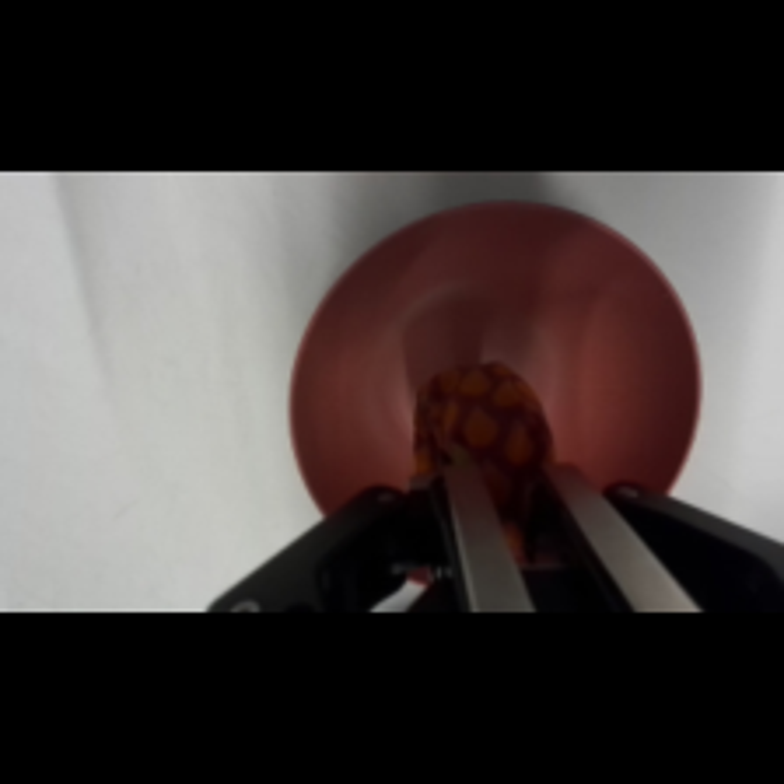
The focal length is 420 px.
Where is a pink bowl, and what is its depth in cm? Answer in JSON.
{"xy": [607, 348], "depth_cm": 20.7}
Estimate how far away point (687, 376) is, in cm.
17.5
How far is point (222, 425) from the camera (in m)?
0.244
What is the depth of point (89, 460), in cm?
25.1
